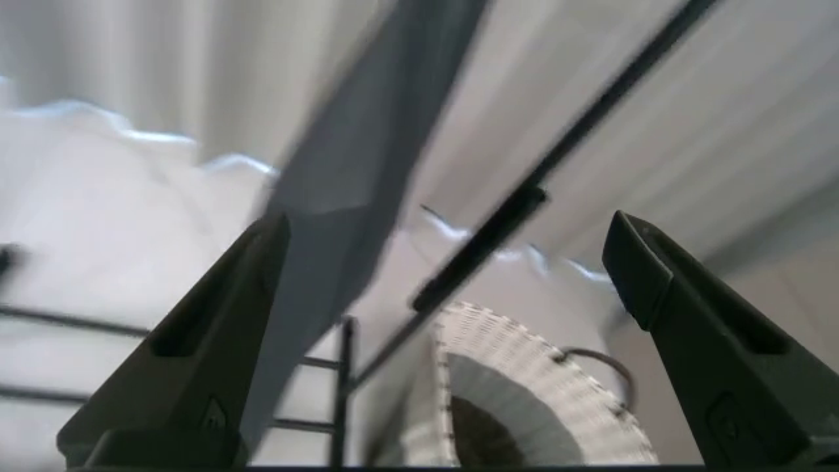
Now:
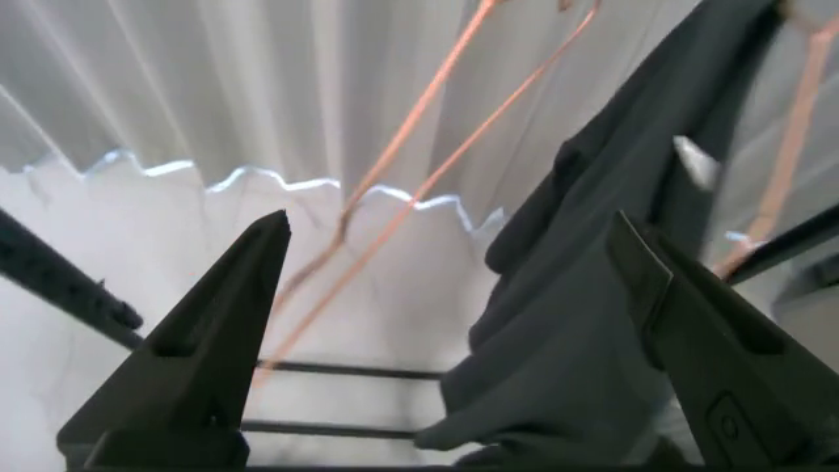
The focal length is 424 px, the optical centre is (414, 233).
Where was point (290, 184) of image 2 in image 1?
[136, 131]
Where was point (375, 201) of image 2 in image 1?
[237, 171]
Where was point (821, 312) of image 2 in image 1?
[638, 334]
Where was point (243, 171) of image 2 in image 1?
[77, 105]
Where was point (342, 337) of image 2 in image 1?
[161, 300]
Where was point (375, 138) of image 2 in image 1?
[244, 89]
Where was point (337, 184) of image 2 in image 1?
[193, 144]
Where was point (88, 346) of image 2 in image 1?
out of view
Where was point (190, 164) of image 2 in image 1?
[2, 80]
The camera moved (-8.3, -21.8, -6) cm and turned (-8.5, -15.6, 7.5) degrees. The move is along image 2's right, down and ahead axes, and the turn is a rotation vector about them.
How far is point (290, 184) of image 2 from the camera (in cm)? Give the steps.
Same point in image 1: (136, 131)
Lens distortion: small
With the camera's turn undone = (136, 131) rotated by (8.5, 15.6, -7.5) degrees = (259, 107)
Shift in y = 107 - 184 = -77 px
Pixels from centre = 107 - 233 = -126 px
Depth = (focal length × move down - pixels from centre × move ahead) / shift = (424 × (-21.8) - (-126) × (-6)) / (-77) = (-9243.2 - 756) / (-77) = -9999.2 / (-77) = 129.9 cm
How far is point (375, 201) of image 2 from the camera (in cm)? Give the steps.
Same point in image 1: (237, 171)
Lens distortion: small
With the camera's turn undone = (237, 171) rotated by (8.5, 15.6, -7.5) degrees = (348, 127)
Shift in y = 127 - 201 = -74 px
Pixels from centre = 127 - 233 = -106 px
Depth = (focal length × move down - pixels from centre × move ahead) / shift = (424 × (-21.8) - (-106) × (-6)) / (-74) = (-9243.2 - 636) / (-74) = -9879.2 / (-74) = 133.5 cm
